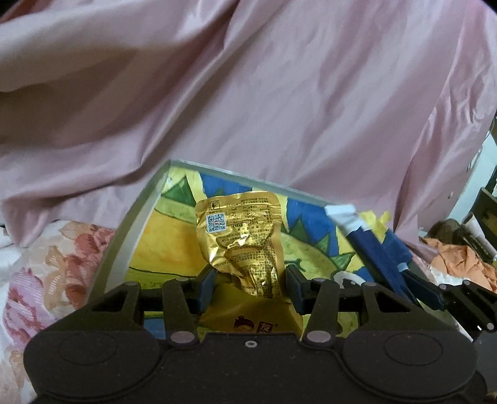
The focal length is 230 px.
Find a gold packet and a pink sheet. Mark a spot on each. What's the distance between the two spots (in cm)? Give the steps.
Gold packet: at (239, 227), depth ≈ 15.0 cm
Pink sheet: at (368, 104), depth ≈ 31.7 cm
Offset across the image ≈ 27.7 cm
Depth offset = 31.7 - 15.0 = 16.7 cm
Distance = √(offset across the image² + depth offset²) = √(27.7² + 16.7²) = 32.3 cm
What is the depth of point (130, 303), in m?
0.073
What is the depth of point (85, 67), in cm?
11.9
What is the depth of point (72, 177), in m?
0.191
